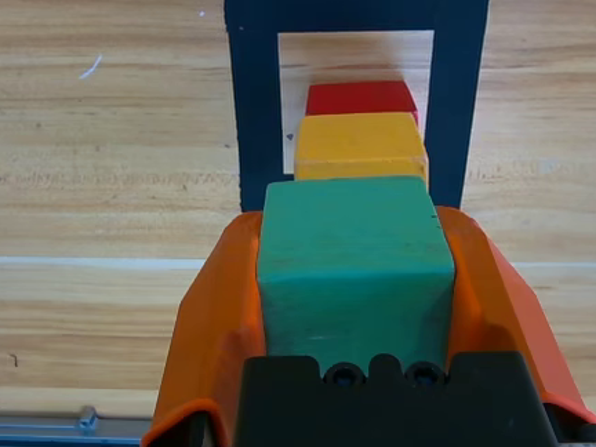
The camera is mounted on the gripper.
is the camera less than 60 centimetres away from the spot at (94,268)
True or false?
true
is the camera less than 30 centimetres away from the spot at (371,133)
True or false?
true
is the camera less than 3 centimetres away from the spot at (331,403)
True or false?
false
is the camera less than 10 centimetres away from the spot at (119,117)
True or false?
false
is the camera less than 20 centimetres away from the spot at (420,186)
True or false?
true
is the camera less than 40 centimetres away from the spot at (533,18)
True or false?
true
